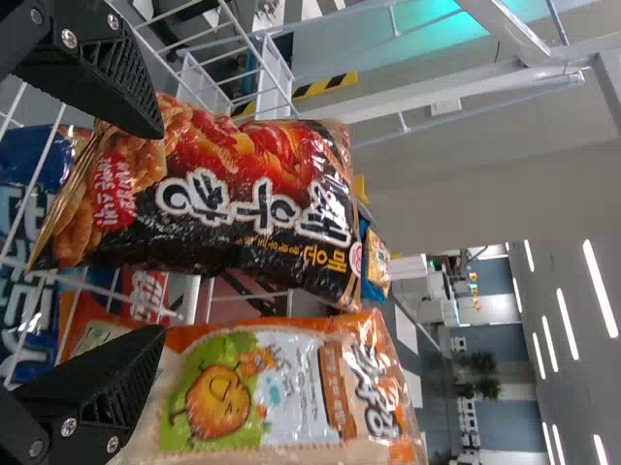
Operator: Which one is farther, camera-wise: the surface at column 265, row 329 or the surface at column 469, row 223?
Robot: The surface at column 469, row 223
Operator: Checking: how far is the surface at column 509, row 212 from my camera right now?
Robot: Around 1669mm
Operator: Is the surface at column 263, row 160 at less than 130mm from the camera?
Robot: Nope
Operator: Would the surface at column 455, row 203 be more than 3500mm from the camera in this shot?
Robot: Nope
Operator: If I'm looking through this camera, how far away is the surface at column 369, row 366?
Robot: Around 240mm
